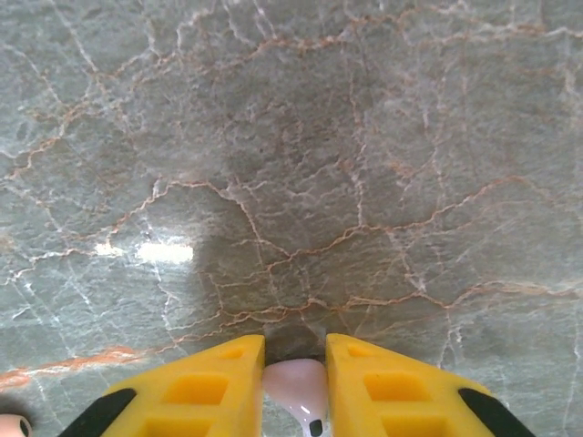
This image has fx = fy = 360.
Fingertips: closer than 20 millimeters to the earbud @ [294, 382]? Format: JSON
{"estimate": true}
